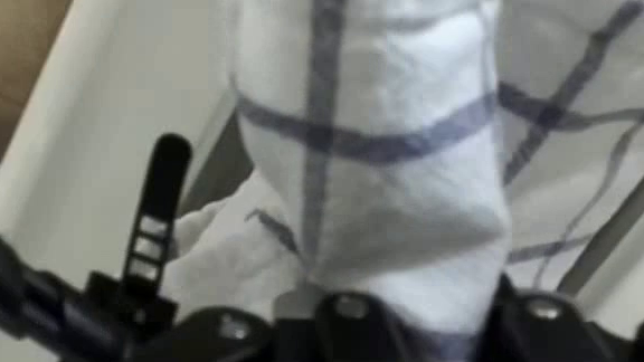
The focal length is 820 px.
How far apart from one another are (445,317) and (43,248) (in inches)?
10.96

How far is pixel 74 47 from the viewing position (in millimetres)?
325

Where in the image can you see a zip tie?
(158, 215)

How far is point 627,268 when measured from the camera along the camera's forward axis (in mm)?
425

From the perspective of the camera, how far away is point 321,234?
0.140m

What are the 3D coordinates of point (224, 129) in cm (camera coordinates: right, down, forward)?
(-4.5, -2.4, 37.2)

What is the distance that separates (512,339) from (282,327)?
3.5cm

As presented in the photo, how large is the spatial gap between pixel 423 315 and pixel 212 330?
0.037m

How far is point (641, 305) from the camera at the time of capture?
43.6 cm

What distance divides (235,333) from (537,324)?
1.83 inches

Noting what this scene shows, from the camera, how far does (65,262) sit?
0.378 m

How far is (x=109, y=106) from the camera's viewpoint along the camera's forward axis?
34.2 centimetres

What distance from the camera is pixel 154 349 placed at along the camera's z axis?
0.114 metres

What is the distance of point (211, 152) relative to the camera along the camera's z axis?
1.231 ft

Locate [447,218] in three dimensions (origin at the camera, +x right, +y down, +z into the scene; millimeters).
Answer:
(20, 6, 137)
